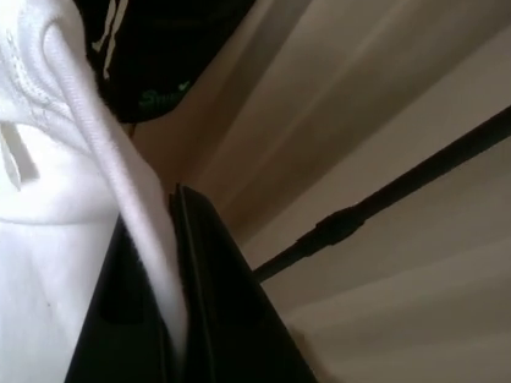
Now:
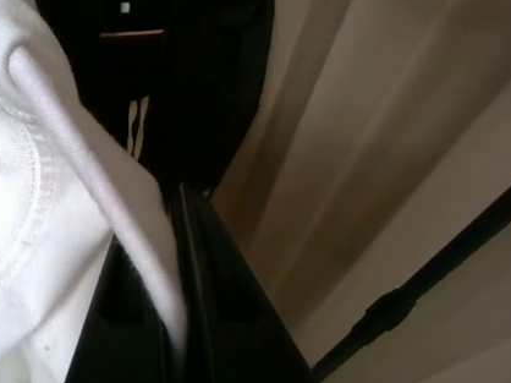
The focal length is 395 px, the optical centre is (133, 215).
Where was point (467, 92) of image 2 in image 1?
[474, 20]
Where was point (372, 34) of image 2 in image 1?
out of view
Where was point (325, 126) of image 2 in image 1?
[320, 35]
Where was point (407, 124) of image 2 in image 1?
[403, 46]
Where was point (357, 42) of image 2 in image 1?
out of view
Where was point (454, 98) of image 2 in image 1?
[458, 25]
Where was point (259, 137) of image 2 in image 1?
[249, 36]
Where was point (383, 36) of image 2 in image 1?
out of view
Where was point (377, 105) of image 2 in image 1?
[379, 20]
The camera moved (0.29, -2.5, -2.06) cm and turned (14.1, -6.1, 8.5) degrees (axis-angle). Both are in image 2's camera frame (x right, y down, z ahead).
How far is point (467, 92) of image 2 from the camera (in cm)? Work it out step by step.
In image 1: (474, 20)
Lens distortion: too large to triangulate
Depth by eye ≈ 49.0 cm
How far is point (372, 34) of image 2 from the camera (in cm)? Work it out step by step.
In image 1: out of view, so can't triangulate
Depth by eye ≈ 52.1 cm
